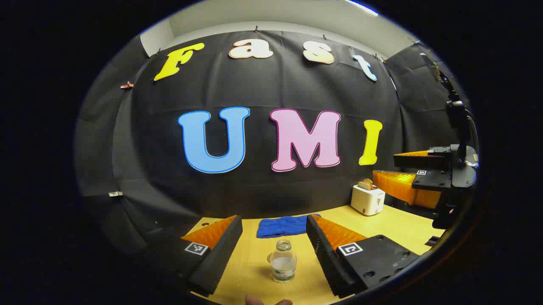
depth at the white toaster at pixel (367, 198): 53.2 centimeters
the folded blue towel at pixel (280, 226) z-depth: 55.7 centimeters
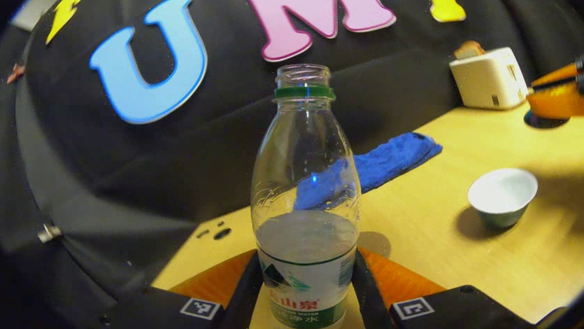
depth at the surface at (328, 43): 40.8 centimeters
the surface at (225, 253) z-depth: 41.0 centimeters
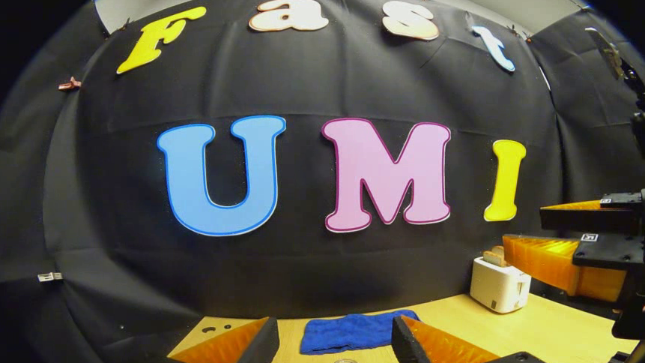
depth at the surface at (429, 75): 58.4 centimeters
the surface at (488, 312) z-depth: 47.9 centimeters
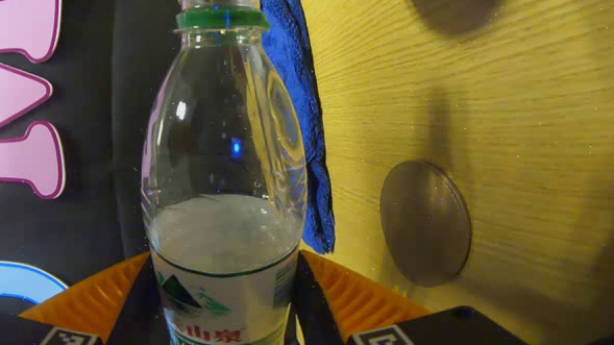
depth at the surface at (239, 15): 8.4 centimeters
the surface at (119, 238) z-depth: 38.0 centimeters
